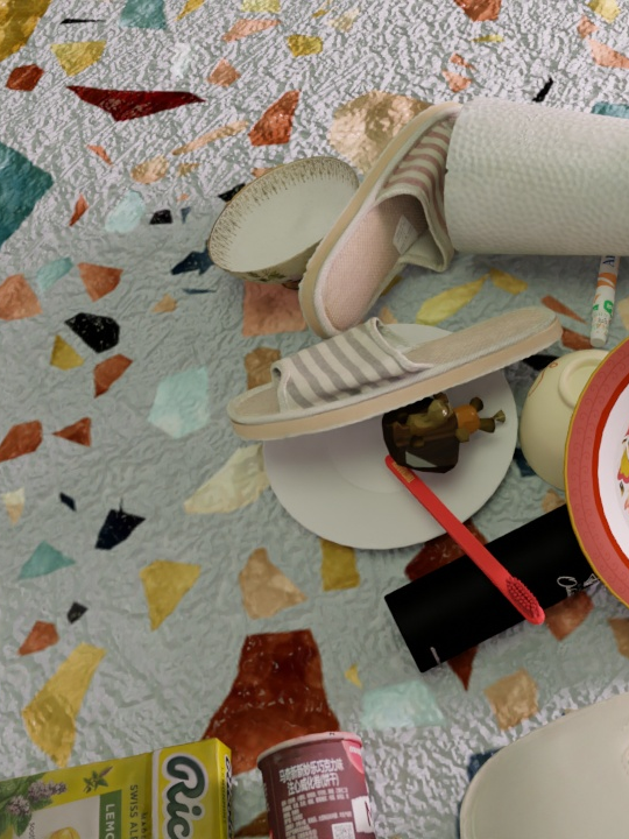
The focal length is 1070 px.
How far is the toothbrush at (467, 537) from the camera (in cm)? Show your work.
Opposite edges: (390, 457), (542, 623)
Physical size across the view ≈ 16.1 cm
Size in the image = √((542 − 390)² + (623 − 457)²) = 225 px
Distance = focal length × physical size ÷ size in the image = 1070 × 16.1 ÷ 225 = 76.6 cm
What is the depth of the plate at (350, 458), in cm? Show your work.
Opposite edges: (274, 495), (518, 421)
Physical size across the view ≈ 20.8 cm
Size in the image = √((518 − 274)² + (495 − 421)²) = 255 px
Distance = focal length × physical size ÷ size in the image = 1070 × 20.8 ÷ 255 = 87.3 cm
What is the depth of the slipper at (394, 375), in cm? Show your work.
Opposite edges: (234, 430), (553, 311)
Physical size across the view ≈ 26.8 cm
Size in the image = √((553 − 234)² + (430 − 311)²) = 340 px
Distance = focal length × physical size ÷ size in the image = 1070 × 26.8 ÷ 340 = 84.3 cm
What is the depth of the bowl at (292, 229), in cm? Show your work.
Opposite edges: (325, 156), (247, 280)
Physical size across the view ≈ 13.1 cm
Size in the image = √((325 − 247)² + (280 − 156)²) = 146 px
Distance = focal length × physical size ÷ size in the image = 1070 × 13.1 ÷ 146 = 96.0 cm
